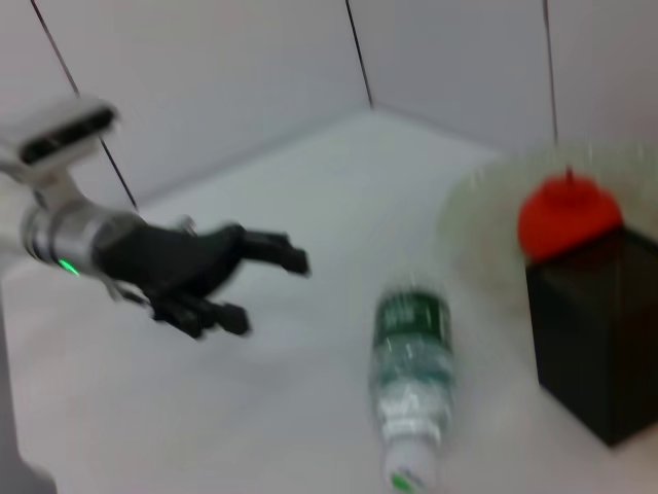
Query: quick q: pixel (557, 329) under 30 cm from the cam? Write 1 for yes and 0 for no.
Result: 0
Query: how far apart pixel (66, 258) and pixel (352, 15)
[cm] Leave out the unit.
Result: 62.9
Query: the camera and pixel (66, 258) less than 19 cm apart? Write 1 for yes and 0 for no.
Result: 0
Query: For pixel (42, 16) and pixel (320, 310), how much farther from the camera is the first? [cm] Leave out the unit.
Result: 18.1
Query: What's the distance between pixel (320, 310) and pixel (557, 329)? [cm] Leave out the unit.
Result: 26.4
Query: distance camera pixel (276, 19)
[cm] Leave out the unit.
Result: 89.3
